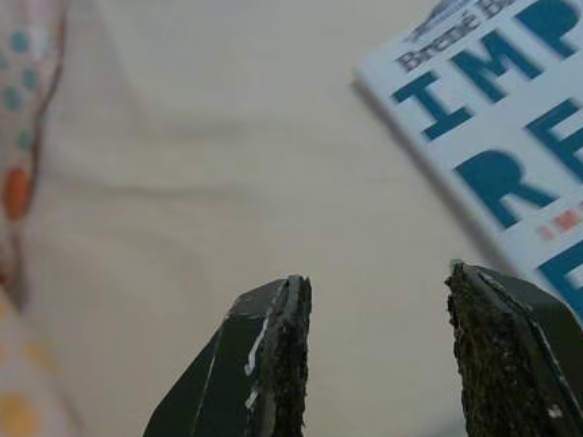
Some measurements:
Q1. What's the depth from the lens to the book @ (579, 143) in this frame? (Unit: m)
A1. approximately 0.234 m

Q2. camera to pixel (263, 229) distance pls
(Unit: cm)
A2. approximately 26.7 cm

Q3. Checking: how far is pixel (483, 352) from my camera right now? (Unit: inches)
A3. approximately 3.3 in

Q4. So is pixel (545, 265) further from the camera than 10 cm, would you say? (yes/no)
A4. yes

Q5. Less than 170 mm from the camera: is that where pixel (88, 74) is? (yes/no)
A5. no

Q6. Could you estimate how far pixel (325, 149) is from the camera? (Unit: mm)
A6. approximately 282 mm

